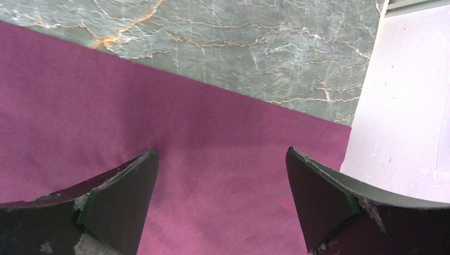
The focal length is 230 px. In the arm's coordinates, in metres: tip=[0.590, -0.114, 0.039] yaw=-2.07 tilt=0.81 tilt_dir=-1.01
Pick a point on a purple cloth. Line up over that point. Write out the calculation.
Purple cloth: pixel (94, 107)
Going straight down, the gripper lands at: (208, 145)
Error right in the image: about -0.070 m
Error up in the image: about 0.032 m
Image right, in the arm's axes = (cos(yaw), sin(yaw)) = (cos(-2.07), sin(-2.07)) = (-0.479, -0.878)
Image up, in the arm's axes = (-sin(yaw), cos(yaw)) = (0.878, -0.479)
Move = error right * image right + error up * image up = -0.070 * (-0.479, -0.878) + 0.032 * (0.878, -0.479) = (0.062, 0.046) m
Goal = tip + move = (0.590, -0.114) + (0.062, 0.046) = (0.652, -0.068) m
Distance to move = sqrt(0.062^2 + 0.046^2) = 0.077 m
Lined up before moving (within 0.02 m)? 0.077 >= 0.02, so no
